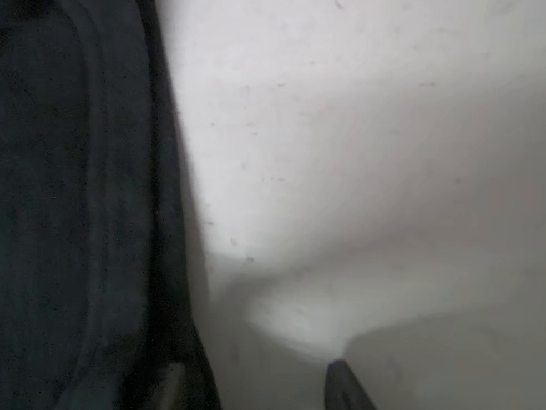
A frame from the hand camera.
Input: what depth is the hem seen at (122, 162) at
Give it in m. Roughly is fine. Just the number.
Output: 0.11
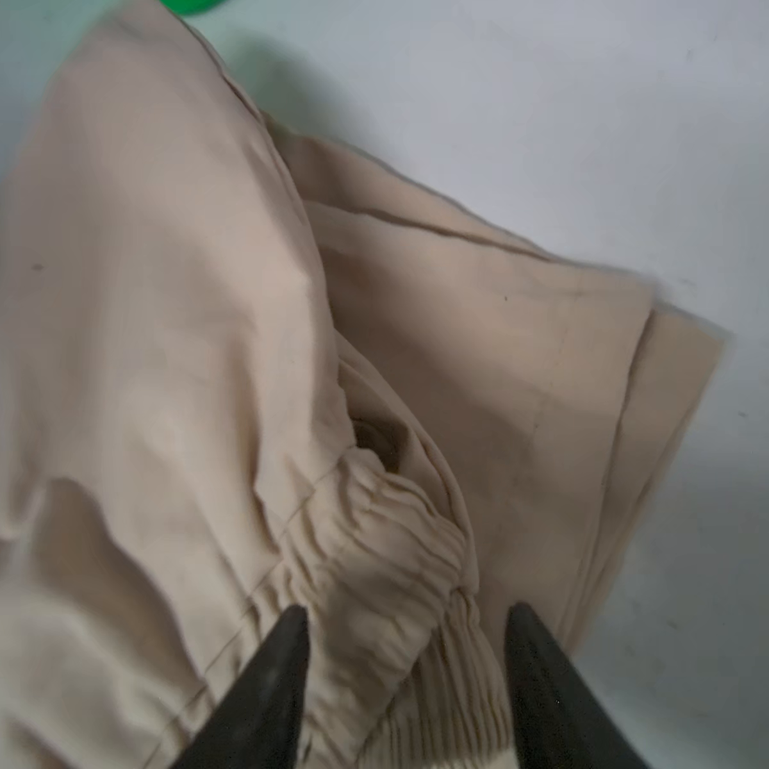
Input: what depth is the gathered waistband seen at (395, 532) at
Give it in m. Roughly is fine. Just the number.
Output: 0.10
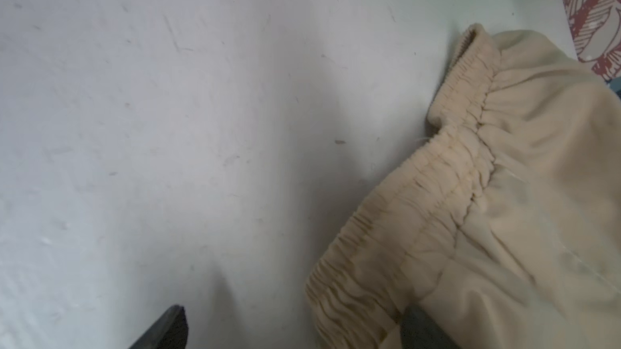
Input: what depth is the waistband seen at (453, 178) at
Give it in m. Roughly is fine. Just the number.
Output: 0.15
